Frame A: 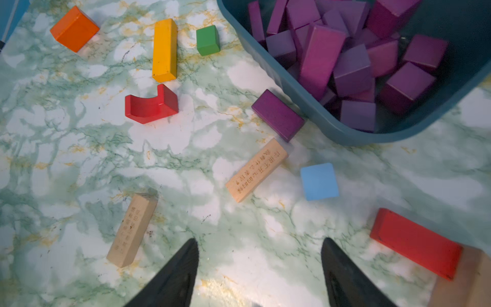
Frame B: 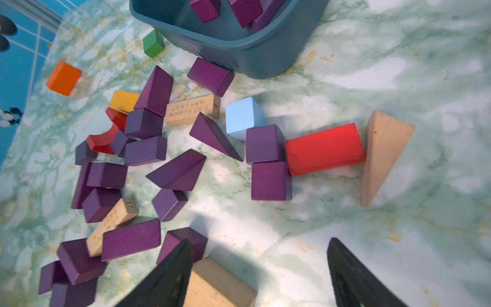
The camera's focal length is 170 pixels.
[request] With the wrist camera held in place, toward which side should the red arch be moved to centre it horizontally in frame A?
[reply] right
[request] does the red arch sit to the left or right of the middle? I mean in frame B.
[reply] left
